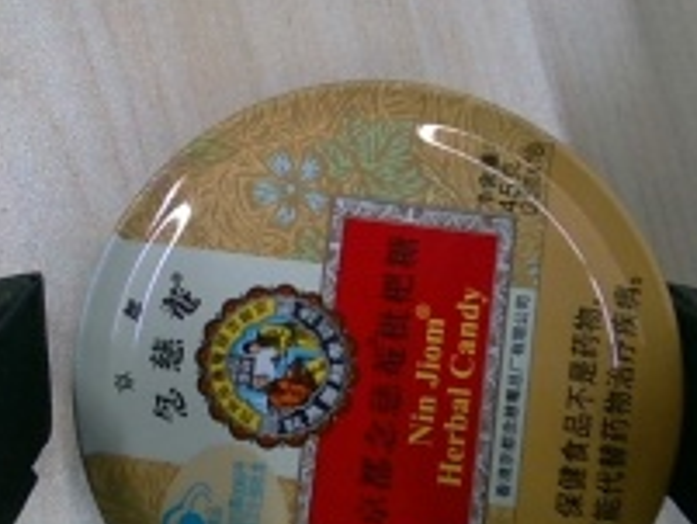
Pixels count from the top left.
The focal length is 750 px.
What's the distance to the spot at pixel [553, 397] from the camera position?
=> Estimated at 3.6 inches.
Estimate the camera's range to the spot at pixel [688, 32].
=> 4.6 inches or so.
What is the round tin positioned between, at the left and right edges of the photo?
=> The tin is between the two dark gripper fingers.
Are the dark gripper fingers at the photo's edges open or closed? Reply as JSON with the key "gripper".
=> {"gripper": "open"}
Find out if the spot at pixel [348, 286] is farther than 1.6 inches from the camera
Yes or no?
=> Yes.
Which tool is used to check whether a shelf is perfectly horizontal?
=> A spirit level
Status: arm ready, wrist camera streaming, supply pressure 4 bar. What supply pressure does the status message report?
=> The reported supply pressure is 4 bar.
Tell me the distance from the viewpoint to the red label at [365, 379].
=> 3.5 inches from the camera.
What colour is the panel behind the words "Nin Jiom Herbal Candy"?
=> The panel behind those words is red.
